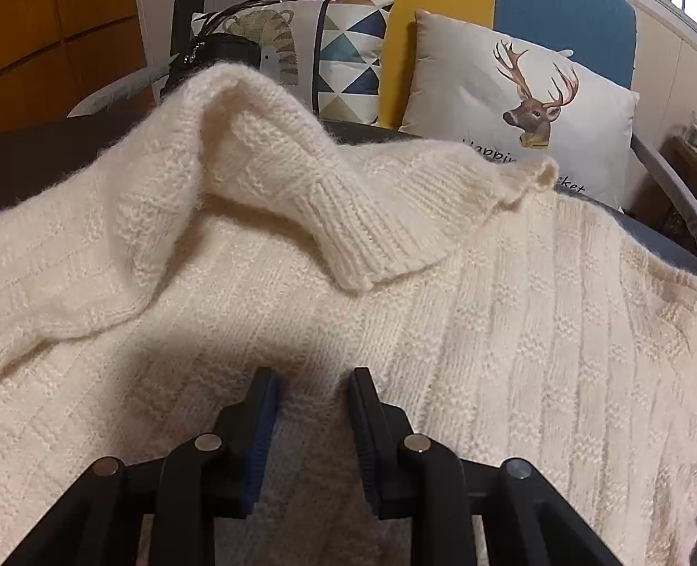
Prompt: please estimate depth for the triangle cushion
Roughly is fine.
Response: roughly 0.56 m

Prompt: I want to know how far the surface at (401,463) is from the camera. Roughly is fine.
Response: roughly 0.07 m

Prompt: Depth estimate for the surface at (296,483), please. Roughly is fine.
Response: roughly 0.10 m

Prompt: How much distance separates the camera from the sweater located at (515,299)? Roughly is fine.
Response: roughly 0.15 m

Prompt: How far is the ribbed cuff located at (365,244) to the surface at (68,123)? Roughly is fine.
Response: roughly 0.56 m

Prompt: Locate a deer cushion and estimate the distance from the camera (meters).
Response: (521,122), 0.53 m

